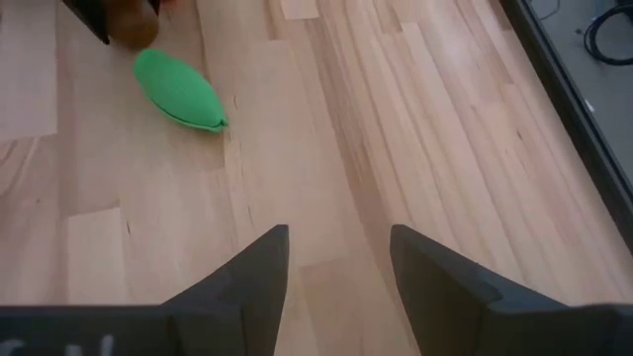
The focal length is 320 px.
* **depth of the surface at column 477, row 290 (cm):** 6.5
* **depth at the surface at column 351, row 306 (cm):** 27.6
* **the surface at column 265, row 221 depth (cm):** 28.8
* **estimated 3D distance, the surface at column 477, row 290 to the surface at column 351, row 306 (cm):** 22.8
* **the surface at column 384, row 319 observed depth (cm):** 27.6
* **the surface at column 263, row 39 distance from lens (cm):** 35.0
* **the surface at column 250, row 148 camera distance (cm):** 30.7
